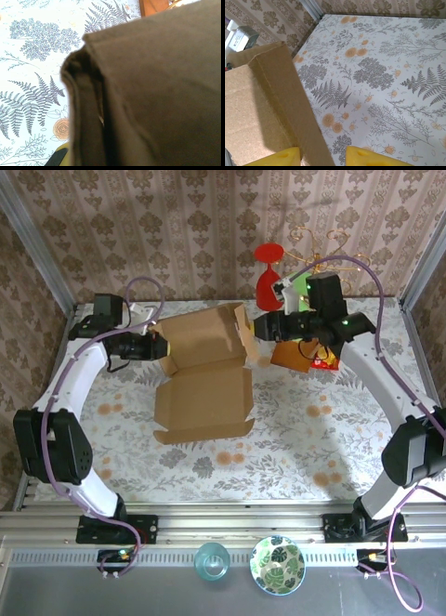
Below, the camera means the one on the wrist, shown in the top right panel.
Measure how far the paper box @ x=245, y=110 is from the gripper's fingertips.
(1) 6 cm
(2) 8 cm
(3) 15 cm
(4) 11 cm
1
